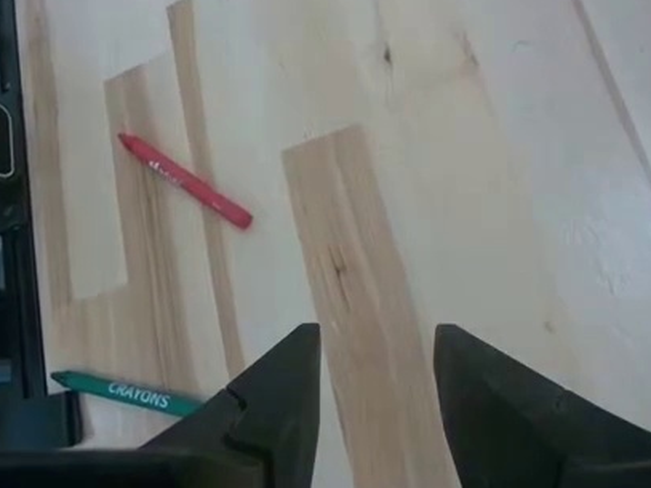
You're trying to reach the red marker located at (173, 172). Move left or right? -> I'd say left.
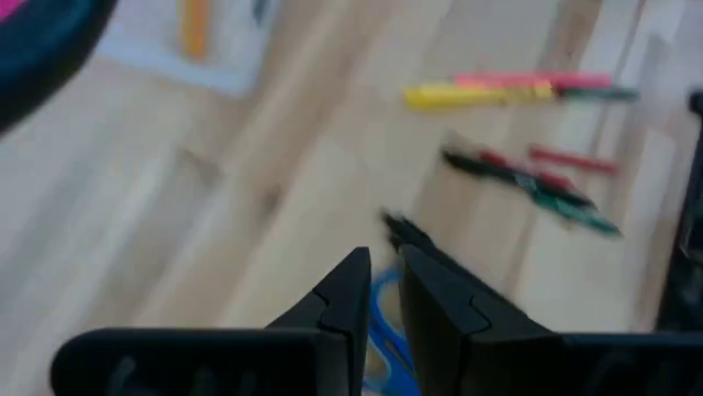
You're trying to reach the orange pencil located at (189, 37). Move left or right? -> I'd say left.
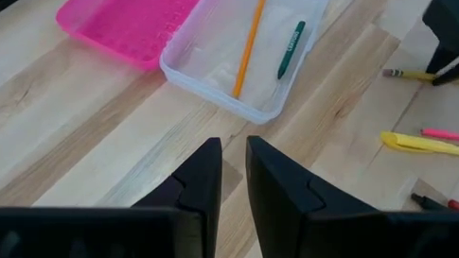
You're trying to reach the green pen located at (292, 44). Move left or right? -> I'd say right.
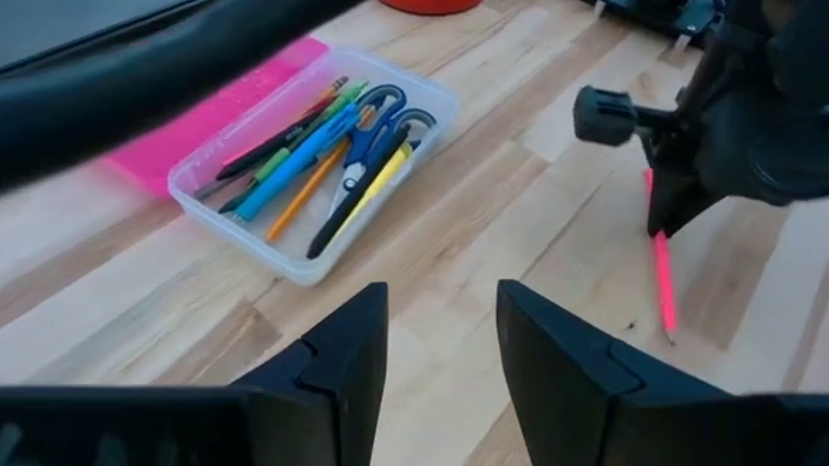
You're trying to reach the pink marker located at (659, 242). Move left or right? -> I'd say right.
